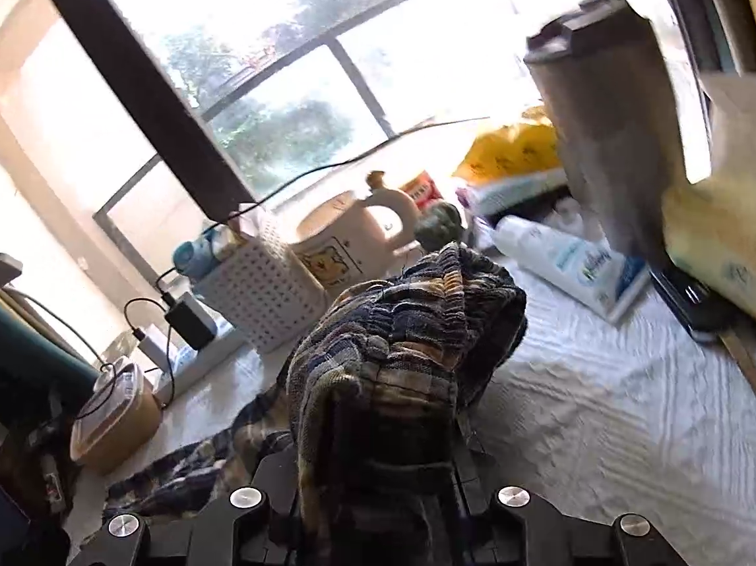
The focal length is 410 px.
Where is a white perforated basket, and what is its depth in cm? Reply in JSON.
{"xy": [262, 286], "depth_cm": 40.6}
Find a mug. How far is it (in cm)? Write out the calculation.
Pixel: (343, 245)
Endpoints: (311, 272), (407, 195)
Size in the image = sqrt((407 - 311)**2 + (272 - 195)**2) = 123 px
True size ~ 12.8 cm
Depth = focal length * true size / size in the image = 410 * 12.8 / 123 = 42.7 cm
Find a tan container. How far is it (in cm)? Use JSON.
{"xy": [126, 418], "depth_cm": 43.6}
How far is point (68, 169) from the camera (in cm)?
158.9
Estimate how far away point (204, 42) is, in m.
1.431
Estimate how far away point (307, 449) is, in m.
0.090
